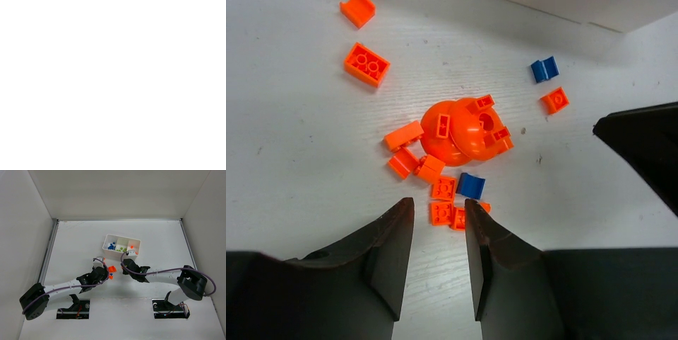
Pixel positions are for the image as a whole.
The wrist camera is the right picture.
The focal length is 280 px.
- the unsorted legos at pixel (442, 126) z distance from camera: 178 millimeters
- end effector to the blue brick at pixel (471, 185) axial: 35 millimeters
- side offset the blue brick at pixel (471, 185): 19 millimeters right
